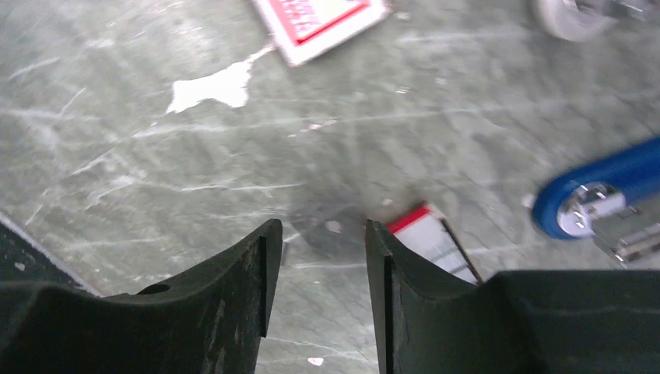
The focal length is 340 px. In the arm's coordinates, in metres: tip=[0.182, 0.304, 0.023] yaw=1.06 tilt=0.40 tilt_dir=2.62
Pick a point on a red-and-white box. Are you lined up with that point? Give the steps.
Red-and-white box: pixel (312, 25)
Spot straight below the gripper: (324, 210)
Gap right in the picture ≈ -0.002 m
Gap up in the picture ≈ 0.081 m
Picture right, in the arm's axes = (cos(yaw), sin(yaw)) = (cos(1.06), sin(1.06)) = (0.489, 0.872)
Picture up, in the arm's axes = (-sin(yaw), cos(yaw)) = (-0.872, 0.489)
Move = gap right * picture right + gap up * picture up = -0.002 * (0.489, 0.872) + 0.081 * (-0.872, 0.489) = (-0.072, 0.038) m
Goal = tip + move = (0.182, 0.304) + (-0.072, 0.038) = (0.110, 0.342) m
Length of the move = sqrt((-0.072)^2 + 0.038^2) = 0.081 m
Lined up (within 0.02 m)? 0.081 >= 0.02, so no
